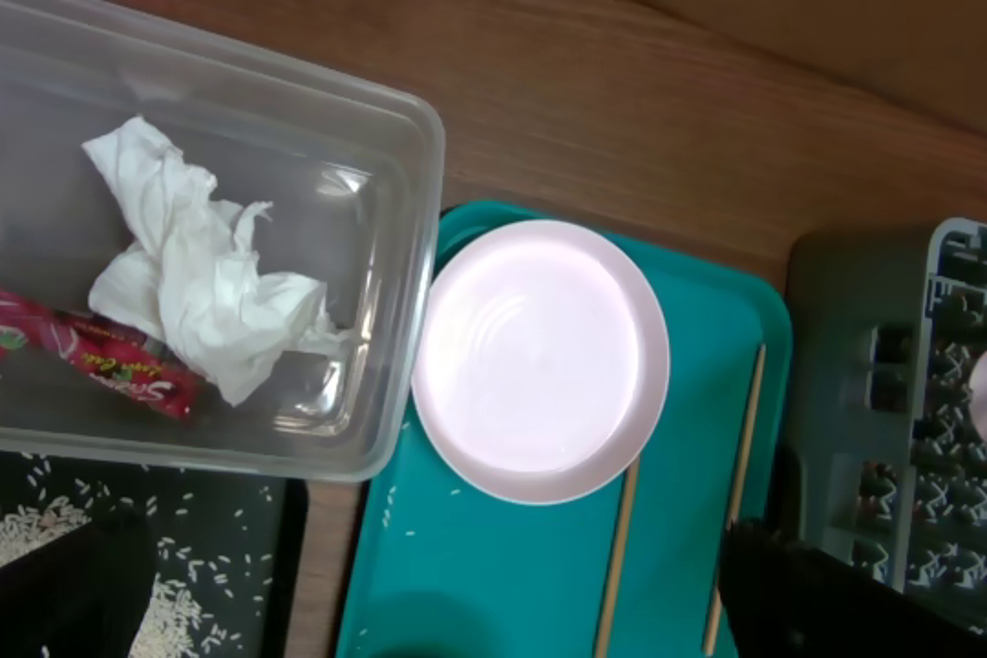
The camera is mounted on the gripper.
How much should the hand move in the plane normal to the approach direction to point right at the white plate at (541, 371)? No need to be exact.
7 centimetres right / 13 centimetres down
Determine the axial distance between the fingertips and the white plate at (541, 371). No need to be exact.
approx. 28 centimetres
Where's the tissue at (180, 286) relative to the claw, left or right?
left
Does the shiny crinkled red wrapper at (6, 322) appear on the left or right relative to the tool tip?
left
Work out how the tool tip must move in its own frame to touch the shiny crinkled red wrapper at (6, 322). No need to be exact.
22 centimetres left / 6 centimetres down / 20 centimetres forward
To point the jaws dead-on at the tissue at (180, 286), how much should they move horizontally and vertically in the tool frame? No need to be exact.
13 centimetres left / 4 centimetres down
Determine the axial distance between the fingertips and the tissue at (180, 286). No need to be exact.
approx. 21 centimetres
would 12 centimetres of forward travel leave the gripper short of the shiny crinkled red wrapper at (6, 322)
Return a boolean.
true
